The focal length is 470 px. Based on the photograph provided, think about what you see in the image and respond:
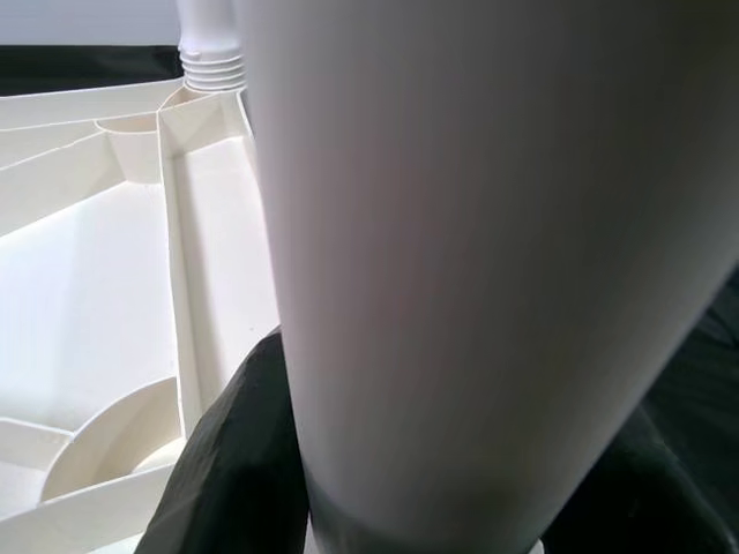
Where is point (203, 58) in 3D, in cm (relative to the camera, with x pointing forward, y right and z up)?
(31.3, -11.1, 14.4)

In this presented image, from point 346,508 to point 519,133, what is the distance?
0.050 metres

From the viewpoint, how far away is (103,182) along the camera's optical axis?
0.329 meters

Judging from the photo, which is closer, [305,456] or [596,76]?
[596,76]

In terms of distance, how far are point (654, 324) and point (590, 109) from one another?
27mm

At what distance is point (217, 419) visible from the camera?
0.063 m

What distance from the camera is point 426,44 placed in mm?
39

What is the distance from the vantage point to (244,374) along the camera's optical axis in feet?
0.227

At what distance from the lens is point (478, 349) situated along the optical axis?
0.052 metres

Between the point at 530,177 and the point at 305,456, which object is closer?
the point at 530,177

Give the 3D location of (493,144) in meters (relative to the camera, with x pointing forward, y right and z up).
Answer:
(0.041, 0.011, 0.011)

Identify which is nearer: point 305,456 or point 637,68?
point 637,68

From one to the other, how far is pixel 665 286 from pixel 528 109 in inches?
0.97

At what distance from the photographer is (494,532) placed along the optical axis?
0.198 ft

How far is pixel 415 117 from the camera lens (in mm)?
42

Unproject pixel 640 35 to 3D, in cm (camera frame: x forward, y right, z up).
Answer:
(3.7, 2.1, 1.9)

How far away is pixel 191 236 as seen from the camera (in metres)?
0.294

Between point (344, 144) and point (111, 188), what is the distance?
347 mm

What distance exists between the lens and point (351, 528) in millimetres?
62
